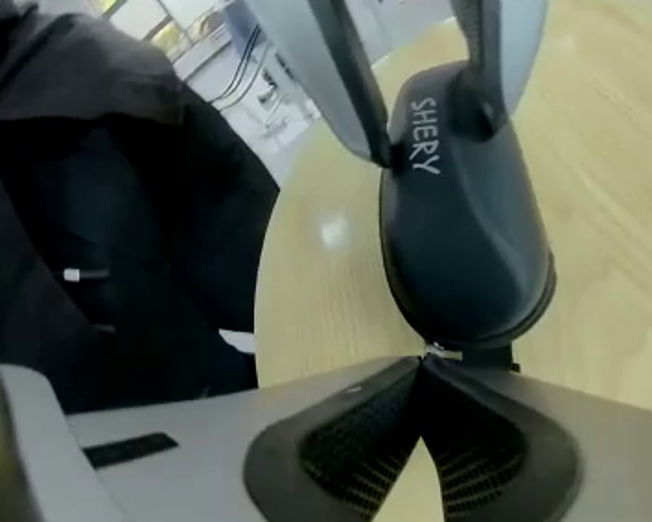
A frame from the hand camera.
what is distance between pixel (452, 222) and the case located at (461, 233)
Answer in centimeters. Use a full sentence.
Between pixel (452, 222) and the case located at (461, 233), the distance is 0.5 cm.
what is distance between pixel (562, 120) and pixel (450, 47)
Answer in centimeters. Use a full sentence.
Between pixel (562, 120) and pixel (450, 47), the distance is 15.7 cm.
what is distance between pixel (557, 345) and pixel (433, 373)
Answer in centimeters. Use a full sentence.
Between pixel (557, 345) and pixel (433, 373), the distance is 5.6 cm.
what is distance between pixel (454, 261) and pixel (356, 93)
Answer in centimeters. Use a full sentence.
Between pixel (454, 261) and pixel (356, 93), the distance is 6.8 cm.
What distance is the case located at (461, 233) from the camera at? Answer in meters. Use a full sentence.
Measured from the camera, the case located at (461, 233) is 0.082 m away.
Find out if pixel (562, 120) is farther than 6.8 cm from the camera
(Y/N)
Y
